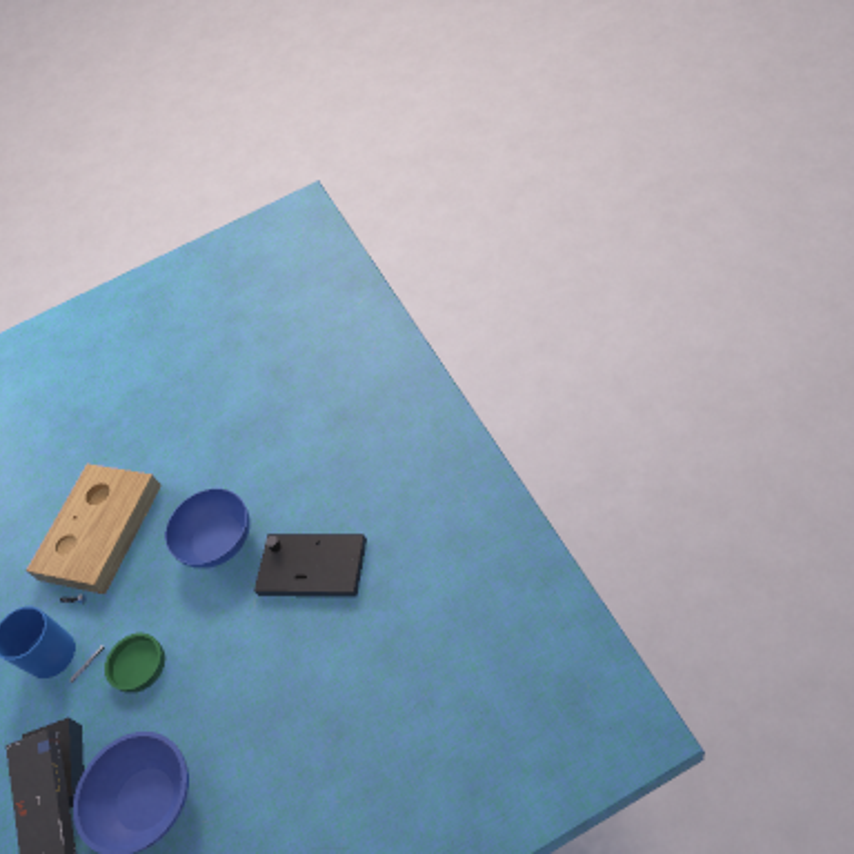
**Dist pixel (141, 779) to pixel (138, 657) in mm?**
128

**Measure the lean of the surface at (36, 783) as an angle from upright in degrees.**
77

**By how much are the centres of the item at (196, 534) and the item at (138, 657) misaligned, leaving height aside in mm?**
154

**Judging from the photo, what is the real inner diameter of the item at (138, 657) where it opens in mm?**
54

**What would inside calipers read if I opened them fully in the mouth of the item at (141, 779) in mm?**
100

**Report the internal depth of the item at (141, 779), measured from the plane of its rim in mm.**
30

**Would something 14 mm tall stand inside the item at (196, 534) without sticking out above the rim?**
Yes

